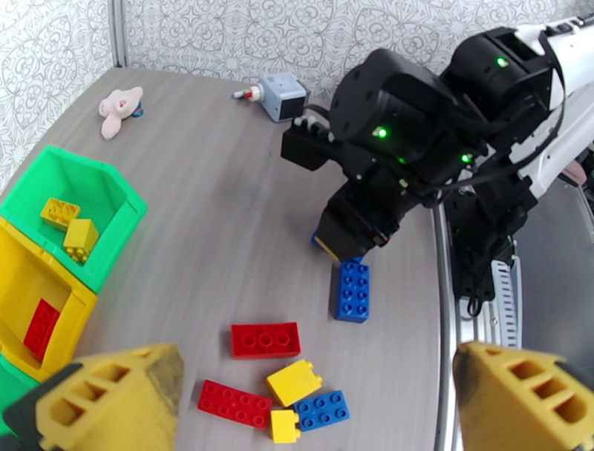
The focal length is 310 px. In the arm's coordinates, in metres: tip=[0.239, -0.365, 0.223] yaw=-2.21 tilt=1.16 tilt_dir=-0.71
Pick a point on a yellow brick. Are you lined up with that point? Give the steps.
Yellow brick: pixel (283, 431)
Spot straight below the gripper: (275, 401)
Error right in the image ≈ 0.006 m
Error up in the image ≈ -0.029 m
Image right, in the arm's axes = (cos(yaw), sin(yaw)) = (cos(-2.21), sin(-2.21)) = (-0.597, -0.803)
Image up, in the arm's axes = (-sin(yaw), cos(yaw)) = (0.803, -0.597)
Move = error right × image right + error up × image up = 0.006 × (-0.597, -0.803) + (-0.029) × (0.803, -0.597) = (-0.027, 0.012) m
New position = tip + move = (0.239, -0.365) + (-0.027, 0.012) = (0.212, -0.353) m
Distance to move = √((-0.027)² + 0.012²) = 0.030 m
Lined up (within 0.02 m)? 0.030 ≥ 0.02, so no
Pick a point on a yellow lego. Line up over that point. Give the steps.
Yellow lego: pixel (295, 381)
Spot straight below the gripper: (275, 401)
Error right in the image ≈ 0.016 m
Error up in the image ≈ 0.020 m
Image right, in the arm's axes = (cos(yaw), sin(yaw)) = (cos(-2.21), sin(-2.21)) = (-0.597, -0.803)
Image up, in the arm's axes = (-sin(yaw), cos(yaw)) = (0.803, -0.597)
Move = error right × image right + error up × image up = 0.016 × (-0.597, -0.803) + 0.020 × (0.803, -0.597) = (0.007, -0.025) m
New position = tip + move = (0.239, -0.365) + (0.007, -0.025) = (0.246, -0.390) m
Distance to move = √(0.007² + (-0.025)²) = 0.026 m
Lined up to begin with (within 0.02 m)? 0.026 ≥ 0.02, so no
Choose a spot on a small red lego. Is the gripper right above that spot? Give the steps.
Small red lego: pixel (252, 340)
Spot straight below the gripper: (275, 401)
Error right in the image ≈ -0.023 m
Error up in the image ≈ 0.059 m
Image right, in the arm's axes = (cos(yaw), sin(yaw)) = (cos(-2.21), sin(-2.21)) = (-0.597, -0.803)
Image up, in the arm's axes = (-sin(yaw), cos(yaw)) = (0.803, -0.597)
Move = error right × image right + error up × image up = -0.023 × (-0.597, -0.803) + 0.059 × (0.803, -0.597) = (0.061, -0.017) m
New position = tip + move = (0.239, -0.365) + (0.061, -0.017) = (0.300, -0.382) m
Distance to move = √(0.061² + (-0.017)²) = 0.063 m
Lined up (within 0.02 m)? 0.063 ≥ 0.02, so no
